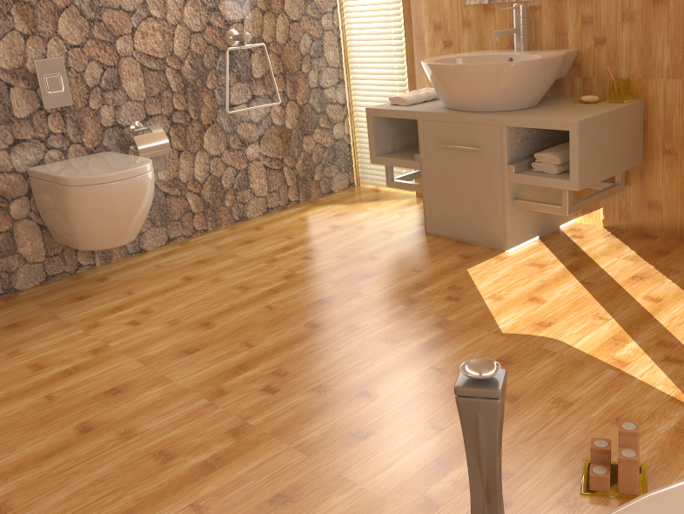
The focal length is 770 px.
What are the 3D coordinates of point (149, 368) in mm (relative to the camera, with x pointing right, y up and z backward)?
(-618, -357, -2522)

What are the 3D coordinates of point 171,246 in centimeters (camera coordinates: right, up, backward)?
(-83, 5, -379)

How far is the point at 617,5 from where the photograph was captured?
3.06 meters

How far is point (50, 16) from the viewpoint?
10.6 ft

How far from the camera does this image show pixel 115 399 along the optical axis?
234 centimetres

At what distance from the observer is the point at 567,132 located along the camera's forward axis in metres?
3.34

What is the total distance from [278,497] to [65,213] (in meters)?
1.76

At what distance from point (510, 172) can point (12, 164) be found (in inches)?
80.1

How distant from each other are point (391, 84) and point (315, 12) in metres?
0.55

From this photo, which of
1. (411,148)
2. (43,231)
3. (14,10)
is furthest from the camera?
(411,148)

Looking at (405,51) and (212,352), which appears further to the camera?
(405,51)

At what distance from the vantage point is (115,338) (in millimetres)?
2779

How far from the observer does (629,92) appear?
313 cm

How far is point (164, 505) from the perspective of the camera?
1.82 m

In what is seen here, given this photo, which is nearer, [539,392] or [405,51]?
[539,392]

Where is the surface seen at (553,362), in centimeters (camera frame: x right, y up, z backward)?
(62, -31, -226)

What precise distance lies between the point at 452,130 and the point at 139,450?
1874 mm

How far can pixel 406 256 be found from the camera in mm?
3289

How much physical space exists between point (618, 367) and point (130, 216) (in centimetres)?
195

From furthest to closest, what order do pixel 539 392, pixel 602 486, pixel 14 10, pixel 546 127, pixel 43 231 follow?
1. pixel 43 231
2. pixel 14 10
3. pixel 546 127
4. pixel 539 392
5. pixel 602 486

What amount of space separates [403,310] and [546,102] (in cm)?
120

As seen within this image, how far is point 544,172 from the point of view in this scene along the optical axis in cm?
303

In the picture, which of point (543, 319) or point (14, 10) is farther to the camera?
point (14, 10)
